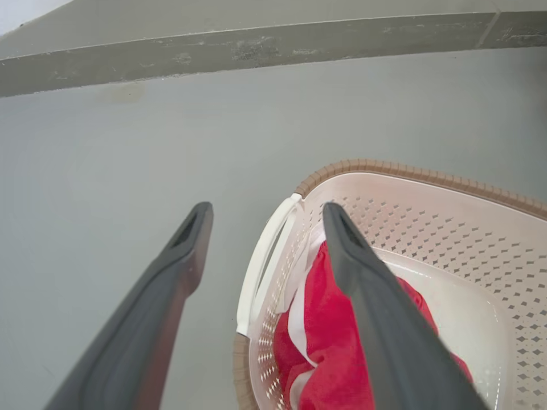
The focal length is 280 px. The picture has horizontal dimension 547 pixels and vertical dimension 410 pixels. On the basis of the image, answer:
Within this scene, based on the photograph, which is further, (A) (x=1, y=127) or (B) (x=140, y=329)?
(A) (x=1, y=127)

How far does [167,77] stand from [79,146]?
0.20 metres

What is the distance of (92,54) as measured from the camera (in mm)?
462

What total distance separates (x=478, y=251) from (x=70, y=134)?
612mm

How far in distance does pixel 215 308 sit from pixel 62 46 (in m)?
0.52

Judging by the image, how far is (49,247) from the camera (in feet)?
1.21

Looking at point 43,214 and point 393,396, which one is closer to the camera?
point 393,396

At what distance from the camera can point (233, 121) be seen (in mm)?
463

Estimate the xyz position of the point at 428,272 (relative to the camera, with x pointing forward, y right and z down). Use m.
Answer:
(0.334, 0.180, 0.078)

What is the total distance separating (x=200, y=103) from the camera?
0.48 metres

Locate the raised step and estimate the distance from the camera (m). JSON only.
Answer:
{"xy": [235, 51], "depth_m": 0.489}

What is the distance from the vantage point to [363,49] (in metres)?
0.51

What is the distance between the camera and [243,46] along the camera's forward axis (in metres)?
0.48

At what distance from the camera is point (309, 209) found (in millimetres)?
254

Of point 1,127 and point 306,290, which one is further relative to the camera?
point 1,127

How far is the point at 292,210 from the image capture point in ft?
0.76

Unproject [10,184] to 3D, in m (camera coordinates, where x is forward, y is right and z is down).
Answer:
(0.416, -0.426, -0.032)

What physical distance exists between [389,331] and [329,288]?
0.18m
